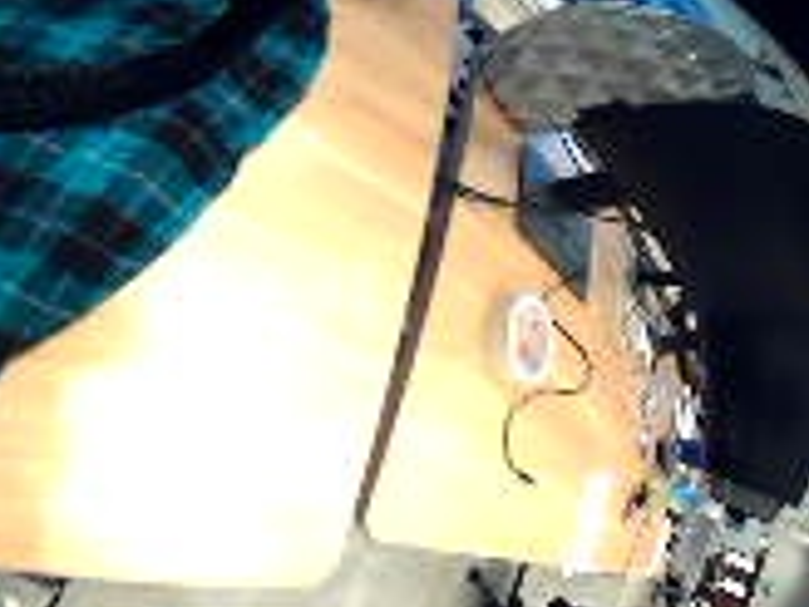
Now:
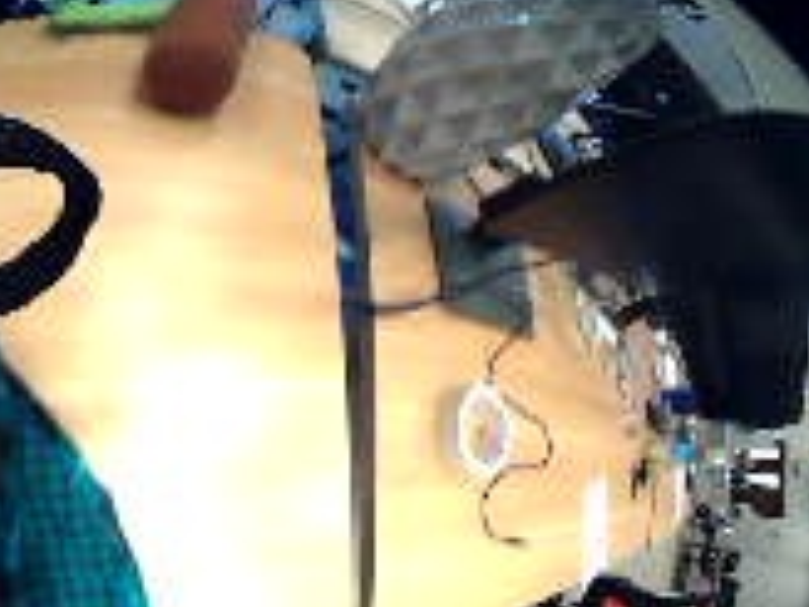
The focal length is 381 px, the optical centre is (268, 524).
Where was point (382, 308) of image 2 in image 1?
[466, 190]
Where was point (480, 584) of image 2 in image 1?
[484, 504]
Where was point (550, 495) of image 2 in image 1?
[562, 459]
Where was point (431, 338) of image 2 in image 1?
[499, 242]
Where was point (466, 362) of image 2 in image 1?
[524, 280]
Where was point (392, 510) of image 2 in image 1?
[429, 369]
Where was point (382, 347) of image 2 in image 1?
[458, 221]
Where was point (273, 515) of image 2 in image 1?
[332, 275]
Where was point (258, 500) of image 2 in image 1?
[323, 253]
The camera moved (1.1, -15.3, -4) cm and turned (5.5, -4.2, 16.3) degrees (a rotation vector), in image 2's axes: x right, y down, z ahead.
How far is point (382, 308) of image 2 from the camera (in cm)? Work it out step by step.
Match in image 1: (466, 190)
Lens distortion: too large to triangulate
Estimated depth ~ 35.1 cm
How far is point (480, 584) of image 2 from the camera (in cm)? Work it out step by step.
Match in image 1: (484, 504)
Lens distortion: too large to triangulate
Estimated depth ~ 48.3 cm
